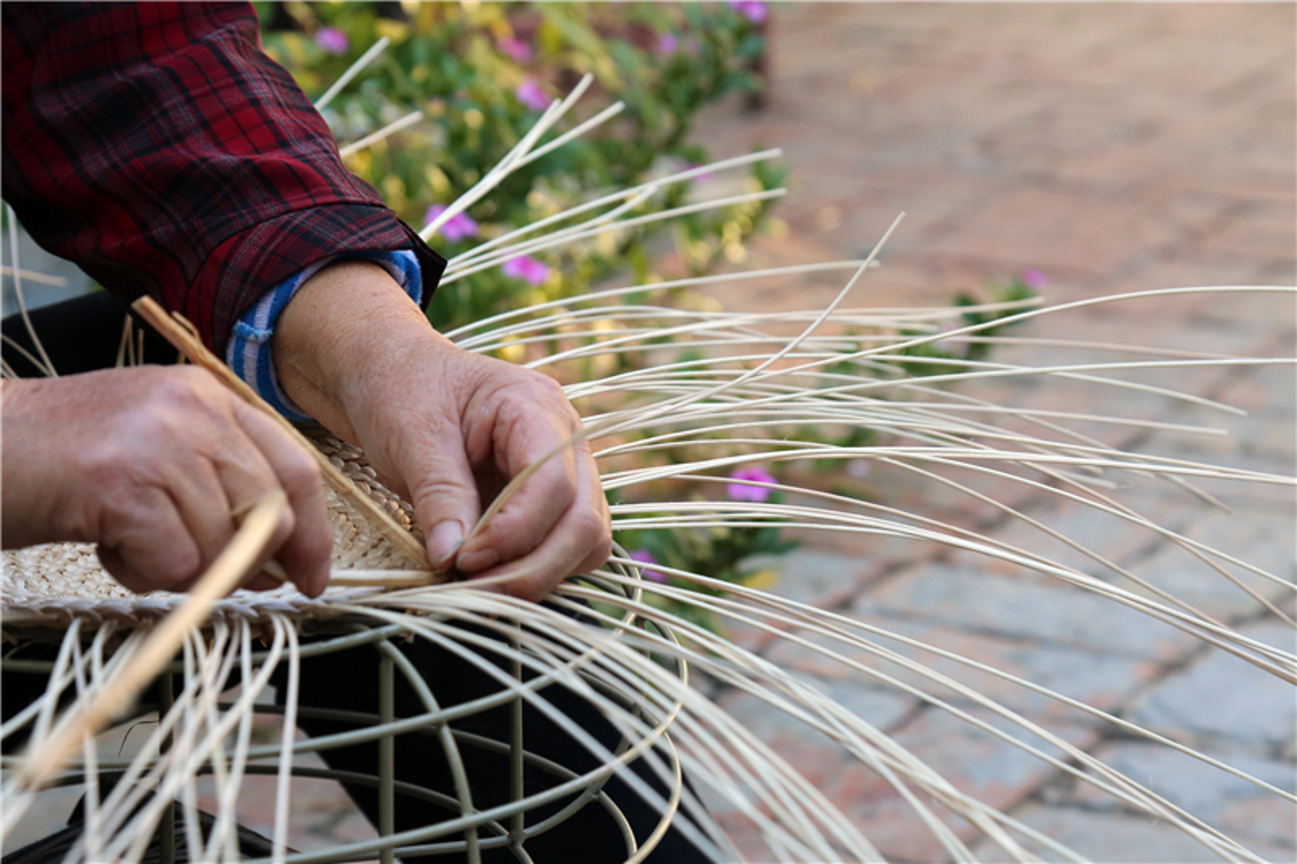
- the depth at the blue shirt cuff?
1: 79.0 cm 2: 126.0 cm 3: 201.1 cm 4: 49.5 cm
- 1: 79.0 cm
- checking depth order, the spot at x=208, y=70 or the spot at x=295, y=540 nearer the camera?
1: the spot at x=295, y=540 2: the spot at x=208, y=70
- 1: the spot at x=295, y=540
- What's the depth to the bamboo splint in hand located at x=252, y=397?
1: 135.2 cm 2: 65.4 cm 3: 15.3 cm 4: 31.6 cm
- 2: 65.4 cm
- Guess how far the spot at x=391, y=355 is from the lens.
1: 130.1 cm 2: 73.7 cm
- 2: 73.7 cm
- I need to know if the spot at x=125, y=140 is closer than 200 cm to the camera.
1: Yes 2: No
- 1: Yes
